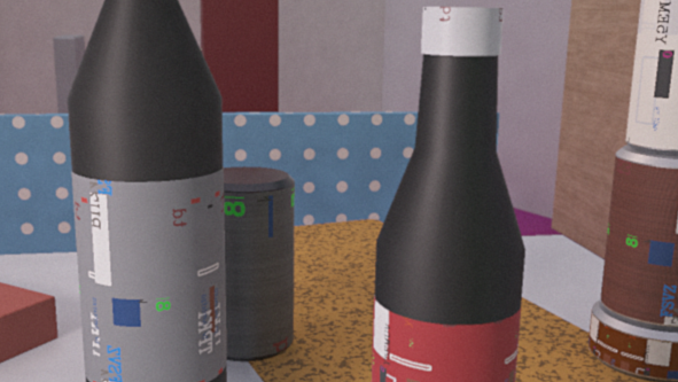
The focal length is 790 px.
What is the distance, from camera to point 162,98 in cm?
36.7

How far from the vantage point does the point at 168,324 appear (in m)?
0.389

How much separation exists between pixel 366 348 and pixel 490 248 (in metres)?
0.275

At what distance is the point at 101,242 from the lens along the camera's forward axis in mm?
381

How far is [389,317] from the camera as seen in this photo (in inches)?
12.22

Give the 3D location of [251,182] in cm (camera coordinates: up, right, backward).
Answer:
(0.5, -5.6, -50.4)

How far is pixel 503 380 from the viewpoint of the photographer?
12.25 inches

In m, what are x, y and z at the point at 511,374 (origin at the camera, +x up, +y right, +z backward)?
(-0.074, 0.069, -0.316)

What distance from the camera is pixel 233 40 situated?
2056mm

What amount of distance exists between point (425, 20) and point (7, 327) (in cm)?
36.8

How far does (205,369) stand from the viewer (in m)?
0.409

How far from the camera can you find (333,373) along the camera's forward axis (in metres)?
0.513

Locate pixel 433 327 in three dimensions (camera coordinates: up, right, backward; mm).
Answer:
(-52, 36, -299)

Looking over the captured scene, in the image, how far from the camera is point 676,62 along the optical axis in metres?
0.480
